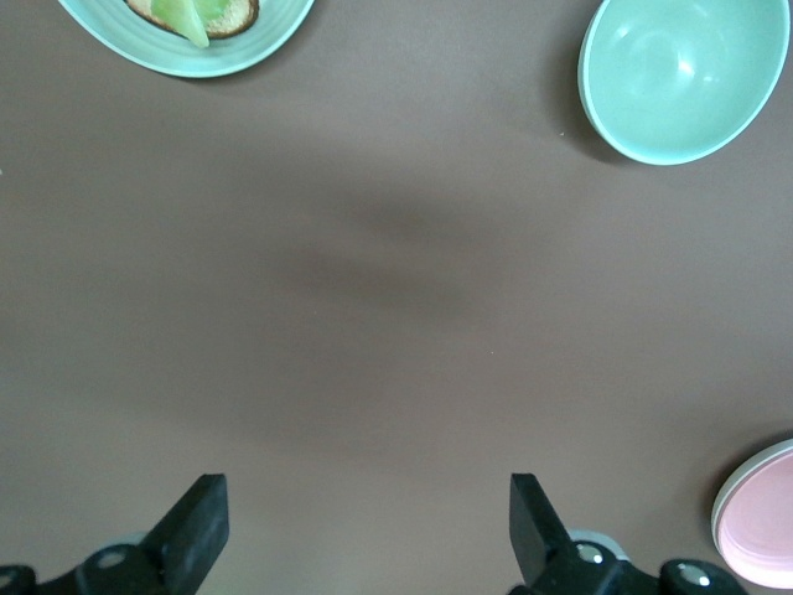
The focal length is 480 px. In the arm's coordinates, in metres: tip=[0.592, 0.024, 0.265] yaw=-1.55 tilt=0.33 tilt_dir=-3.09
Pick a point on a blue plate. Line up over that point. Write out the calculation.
Blue plate: at (141, 42)
Where the gripper would land: (382, 247)
Gap right in the image: about -0.168 m
Gap up in the image: about 0.160 m
Image right, in the arm's axes = (cos(yaw), sin(yaw)) = (cos(-1.55), sin(-1.55)) = (0.021, -1.000)
Image up, in the arm's axes = (-sin(yaw), cos(yaw)) = (1.000, 0.021)
Move = gap right * image right + gap up * image up = -0.168 * (0.021, -1.000) + 0.160 * (1.000, 0.021) = (0.156, 0.171) m
New position = tip + move = (0.592, 0.024) + (0.156, 0.171) = (0.748, 0.195) m
Length of the move = sqrt(0.156^2 + 0.171^2) = 0.231 m
Already lined up (within 0.02 m)? 0.231 >= 0.02, so no
